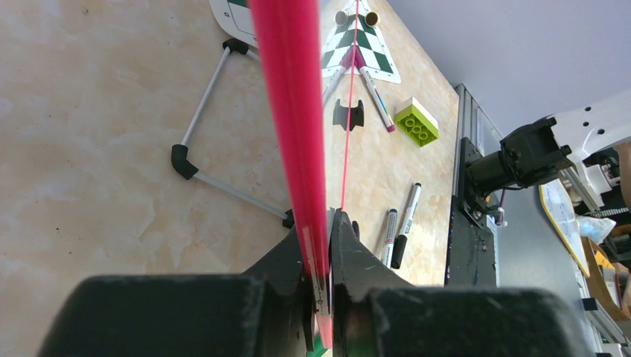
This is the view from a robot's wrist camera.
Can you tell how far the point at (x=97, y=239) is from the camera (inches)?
7.1 inches
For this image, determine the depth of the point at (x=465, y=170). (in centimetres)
55.4 centimetres
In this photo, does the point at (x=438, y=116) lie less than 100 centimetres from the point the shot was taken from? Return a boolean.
True
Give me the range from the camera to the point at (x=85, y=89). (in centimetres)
20.7 centimetres
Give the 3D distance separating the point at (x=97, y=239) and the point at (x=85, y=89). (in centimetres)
9.9 centimetres
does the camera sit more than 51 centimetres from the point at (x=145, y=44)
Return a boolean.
False
